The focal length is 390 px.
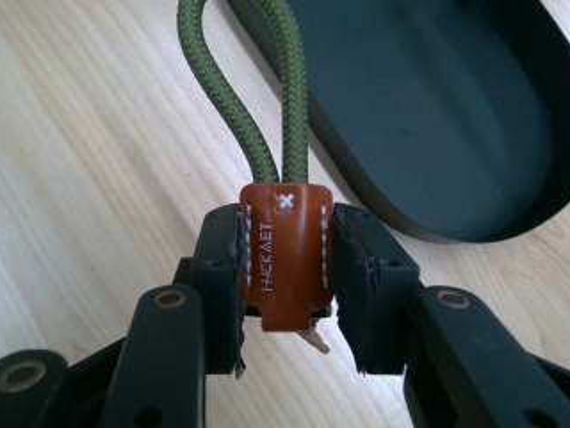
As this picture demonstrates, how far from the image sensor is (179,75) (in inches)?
9.22

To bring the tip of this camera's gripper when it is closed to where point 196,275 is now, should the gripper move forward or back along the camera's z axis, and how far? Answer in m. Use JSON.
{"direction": "back", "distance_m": 0.039}

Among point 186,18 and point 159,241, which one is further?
point 159,241

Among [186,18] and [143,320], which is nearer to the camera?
[143,320]

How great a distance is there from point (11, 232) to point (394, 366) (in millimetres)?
219

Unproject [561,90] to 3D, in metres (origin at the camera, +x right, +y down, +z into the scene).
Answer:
(0.173, -0.078, 0.256)

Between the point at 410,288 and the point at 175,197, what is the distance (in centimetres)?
17.4

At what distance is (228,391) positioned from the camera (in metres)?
0.216

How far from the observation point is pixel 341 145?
22.2 cm

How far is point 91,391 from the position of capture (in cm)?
6.1

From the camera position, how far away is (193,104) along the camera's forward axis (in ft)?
0.766

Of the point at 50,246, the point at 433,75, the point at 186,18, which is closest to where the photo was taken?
the point at 186,18

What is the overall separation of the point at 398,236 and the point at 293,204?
0.540 feet

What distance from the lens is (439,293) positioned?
0.242 ft

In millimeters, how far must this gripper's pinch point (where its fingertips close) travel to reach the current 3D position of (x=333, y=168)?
138

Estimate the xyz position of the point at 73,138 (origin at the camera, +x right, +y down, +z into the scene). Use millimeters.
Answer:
(-125, -45, 219)

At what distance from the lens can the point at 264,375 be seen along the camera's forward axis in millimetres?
221

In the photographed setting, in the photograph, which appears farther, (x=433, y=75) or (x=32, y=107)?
(x=433, y=75)

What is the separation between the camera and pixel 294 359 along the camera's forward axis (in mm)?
225

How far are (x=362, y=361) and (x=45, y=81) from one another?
0.239 m

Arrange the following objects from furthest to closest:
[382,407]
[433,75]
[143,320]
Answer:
[433,75]
[382,407]
[143,320]

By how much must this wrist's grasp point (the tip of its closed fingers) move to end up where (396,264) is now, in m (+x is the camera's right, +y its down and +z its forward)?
(0.022, 0.004, -0.035)

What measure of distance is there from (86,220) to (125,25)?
123 mm

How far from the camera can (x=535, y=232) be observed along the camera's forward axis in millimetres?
260

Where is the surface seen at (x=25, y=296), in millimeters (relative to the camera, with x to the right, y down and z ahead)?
(-145, 46, 204)

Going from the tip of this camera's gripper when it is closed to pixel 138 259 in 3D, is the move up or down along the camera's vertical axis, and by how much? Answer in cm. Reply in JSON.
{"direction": "down", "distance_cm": 2.0}

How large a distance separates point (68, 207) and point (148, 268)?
0.191ft
